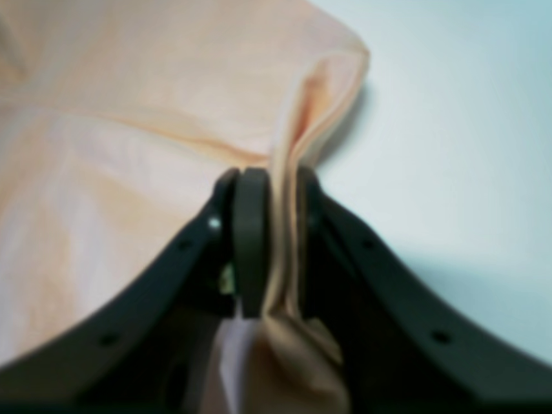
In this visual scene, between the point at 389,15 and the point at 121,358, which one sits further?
the point at 389,15

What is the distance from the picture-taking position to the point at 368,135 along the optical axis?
0.13 m

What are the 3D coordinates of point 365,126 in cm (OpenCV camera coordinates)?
(3.2, -2.9, 12.9)

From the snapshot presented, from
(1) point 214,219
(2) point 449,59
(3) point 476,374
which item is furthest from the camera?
(2) point 449,59

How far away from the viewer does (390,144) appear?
12.6 cm

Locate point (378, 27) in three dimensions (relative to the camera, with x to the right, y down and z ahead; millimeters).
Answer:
(41, -72, 143)

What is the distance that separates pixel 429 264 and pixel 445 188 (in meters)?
0.03

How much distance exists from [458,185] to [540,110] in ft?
0.12

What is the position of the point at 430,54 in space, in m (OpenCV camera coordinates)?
(0.058, -0.057, 0.133)

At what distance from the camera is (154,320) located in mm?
63

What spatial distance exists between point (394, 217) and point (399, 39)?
7.3 cm

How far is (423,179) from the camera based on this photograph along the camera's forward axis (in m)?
0.12

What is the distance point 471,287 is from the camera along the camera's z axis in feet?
0.35

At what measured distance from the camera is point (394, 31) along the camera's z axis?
0.14m

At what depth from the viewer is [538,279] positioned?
0.10 meters

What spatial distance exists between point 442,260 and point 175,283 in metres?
0.08

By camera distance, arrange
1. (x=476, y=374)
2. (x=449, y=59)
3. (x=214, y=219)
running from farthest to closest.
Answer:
(x=449, y=59)
(x=214, y=219)
(x=476, y=374)

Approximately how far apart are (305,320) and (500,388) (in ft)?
0.19

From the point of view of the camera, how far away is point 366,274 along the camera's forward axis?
7.3cm

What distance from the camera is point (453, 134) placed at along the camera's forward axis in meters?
0.12

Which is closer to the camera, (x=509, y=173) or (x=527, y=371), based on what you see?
(x=527, y=371)

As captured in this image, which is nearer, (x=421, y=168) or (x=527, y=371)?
(x=527, y=371)

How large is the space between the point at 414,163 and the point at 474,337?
76mm
